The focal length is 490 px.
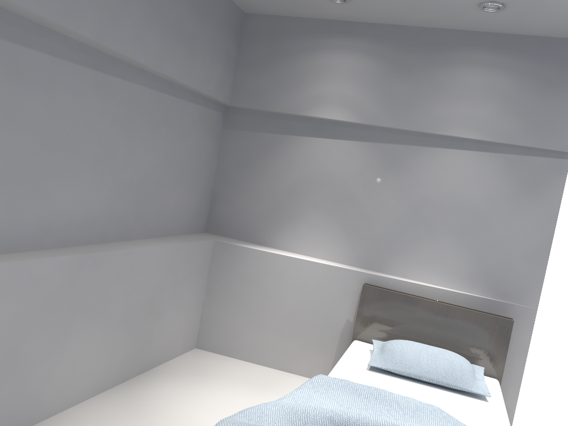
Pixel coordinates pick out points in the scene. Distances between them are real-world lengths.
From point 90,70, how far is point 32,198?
75 cm

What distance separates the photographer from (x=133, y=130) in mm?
3091

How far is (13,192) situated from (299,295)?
7.09ft

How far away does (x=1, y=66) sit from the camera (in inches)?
84.8

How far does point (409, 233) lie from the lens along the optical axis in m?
3.71

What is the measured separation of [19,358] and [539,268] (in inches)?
128

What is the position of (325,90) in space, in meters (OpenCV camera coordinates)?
(0.32, -0.95, 3.82)

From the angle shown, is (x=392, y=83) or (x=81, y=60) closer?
(x=81, y=60)

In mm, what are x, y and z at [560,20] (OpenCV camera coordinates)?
(1714, -1195, 3050)

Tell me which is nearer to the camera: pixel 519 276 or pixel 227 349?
pixel 519 276

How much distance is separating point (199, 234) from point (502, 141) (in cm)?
243

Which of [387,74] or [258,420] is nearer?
[258,420]

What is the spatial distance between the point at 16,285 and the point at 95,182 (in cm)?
78

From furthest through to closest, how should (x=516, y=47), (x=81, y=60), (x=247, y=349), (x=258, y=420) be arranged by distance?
(x=247, y=349), (x=516, y=47), (x=81, y=60), (x=258, y=420)

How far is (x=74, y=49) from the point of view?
2.52 meters

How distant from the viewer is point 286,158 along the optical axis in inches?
158

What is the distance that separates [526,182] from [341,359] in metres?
1.78

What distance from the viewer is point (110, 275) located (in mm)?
2883

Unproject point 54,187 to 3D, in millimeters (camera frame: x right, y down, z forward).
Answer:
(-1200, -135, 2568)

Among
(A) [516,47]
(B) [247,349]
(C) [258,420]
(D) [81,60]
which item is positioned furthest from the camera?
(B) [247,349]

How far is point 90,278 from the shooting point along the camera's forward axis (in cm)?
274

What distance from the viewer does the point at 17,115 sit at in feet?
7.48

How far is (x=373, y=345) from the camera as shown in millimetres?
3287
